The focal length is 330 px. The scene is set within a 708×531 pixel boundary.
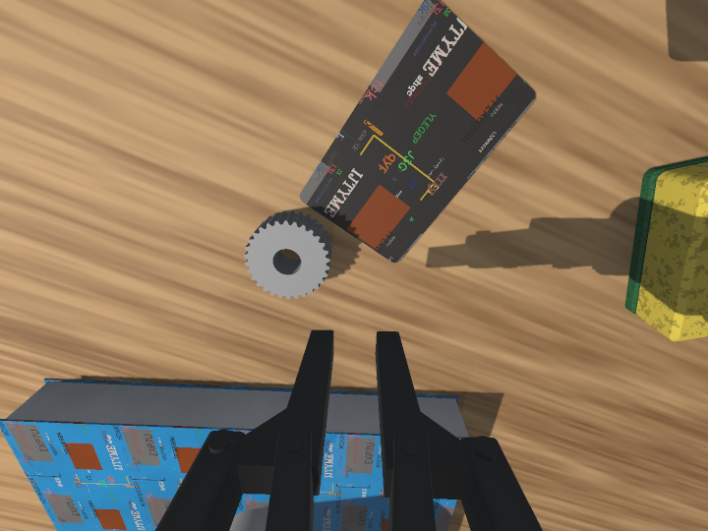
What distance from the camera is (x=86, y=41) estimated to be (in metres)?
0.117

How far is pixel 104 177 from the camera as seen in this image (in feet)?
0.449

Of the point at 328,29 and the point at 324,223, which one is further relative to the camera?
the point at 324,223

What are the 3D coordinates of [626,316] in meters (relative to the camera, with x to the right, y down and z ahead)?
(0.137, 0.025, 0.165)

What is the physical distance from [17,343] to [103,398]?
53mm

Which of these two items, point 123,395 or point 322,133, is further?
point 123,395

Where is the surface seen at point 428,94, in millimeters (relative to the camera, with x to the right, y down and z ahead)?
(28, -64, 123)

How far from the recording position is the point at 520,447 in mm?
205

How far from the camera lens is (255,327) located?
168mm

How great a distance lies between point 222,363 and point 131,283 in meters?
0.060

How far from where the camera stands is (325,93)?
124 mm

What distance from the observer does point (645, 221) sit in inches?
5.47

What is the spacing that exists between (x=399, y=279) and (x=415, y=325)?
0.092 feet

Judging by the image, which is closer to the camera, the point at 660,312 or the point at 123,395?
the point at 660,312

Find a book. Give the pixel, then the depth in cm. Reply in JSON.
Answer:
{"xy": [159, 431], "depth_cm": 16.0}

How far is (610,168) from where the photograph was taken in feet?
0.443

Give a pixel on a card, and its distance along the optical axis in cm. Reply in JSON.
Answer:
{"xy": [417, 133], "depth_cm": 12.9}

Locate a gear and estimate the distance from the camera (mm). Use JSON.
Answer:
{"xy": [282, 267], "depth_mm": 142}

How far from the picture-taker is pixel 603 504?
0.230 meters

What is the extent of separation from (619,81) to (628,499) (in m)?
0.268
